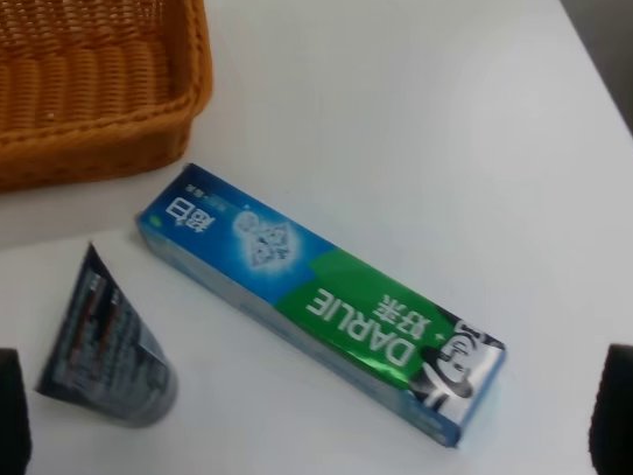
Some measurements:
- What distance separates point (x=428, y=369) from the camera, in centimeters? Answer in JSON.
- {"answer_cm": 39.5}
- what is distance of point (x=234, y=205) to the camera
Measure in centimeters. Answer in JSON.
- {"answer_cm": 45.4}
- Which one is closer up, point (x=511, y=147) or point (x=181, y=238)? Answer in JSON.
- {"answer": "point (x=181, y=238)"}
- What's the depth to point (x=222, y=391), in centimeters? Answer in JSON.
- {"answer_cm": 43.9}
- So how far away from us is point (x=112, y=158) in this picture, in centimeters? Answer in JSON.
- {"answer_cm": 48.3}
- What's the depth of point (x=15, y=216) in this frame, in centimeters? Answer in JSON.
- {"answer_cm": 50.7}
